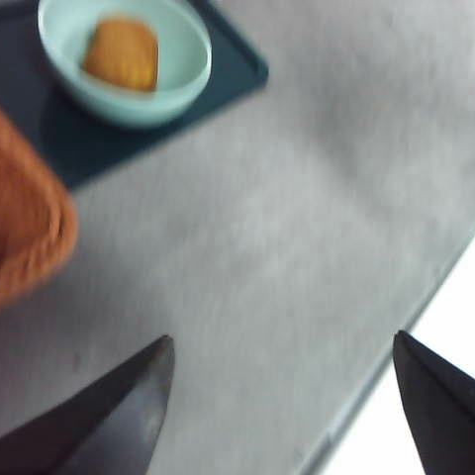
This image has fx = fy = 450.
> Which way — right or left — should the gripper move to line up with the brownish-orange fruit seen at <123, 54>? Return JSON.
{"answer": "left"}
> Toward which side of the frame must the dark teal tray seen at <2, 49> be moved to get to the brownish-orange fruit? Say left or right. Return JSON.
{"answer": "right"}
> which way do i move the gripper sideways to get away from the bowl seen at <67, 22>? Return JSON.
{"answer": "right"}
